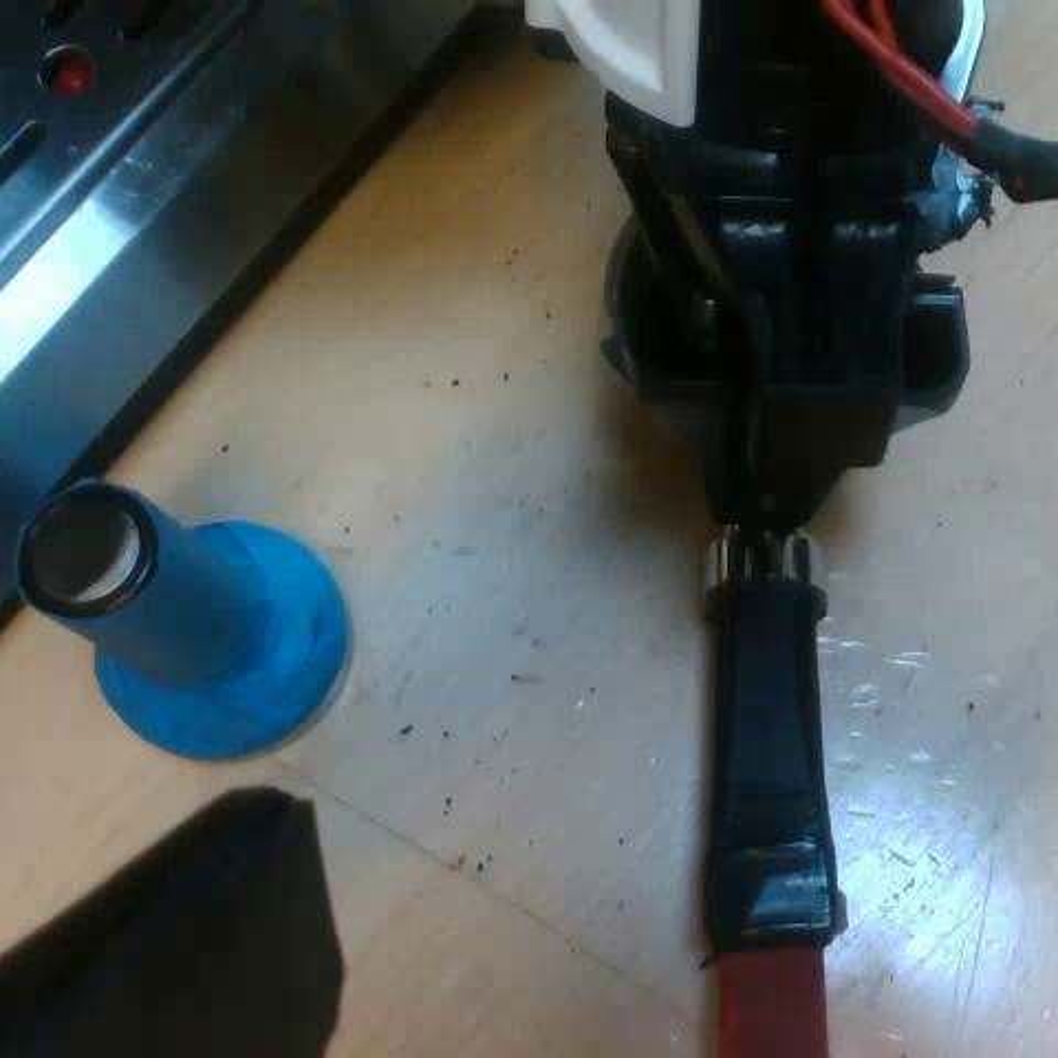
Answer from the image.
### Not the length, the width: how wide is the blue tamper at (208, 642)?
Just about 4.5 centimeters.

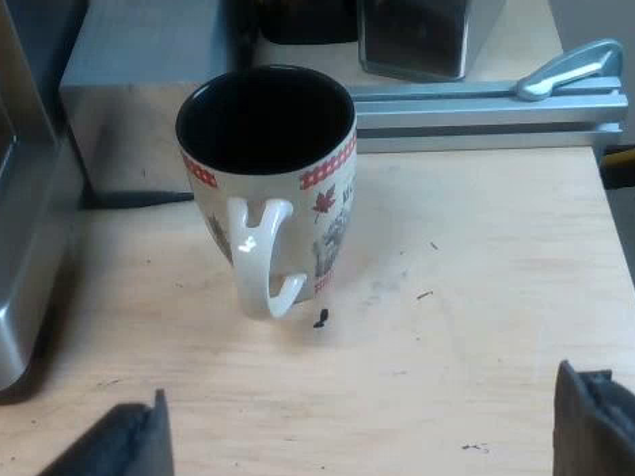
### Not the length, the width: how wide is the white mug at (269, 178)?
Just about 7.3 centimeters.

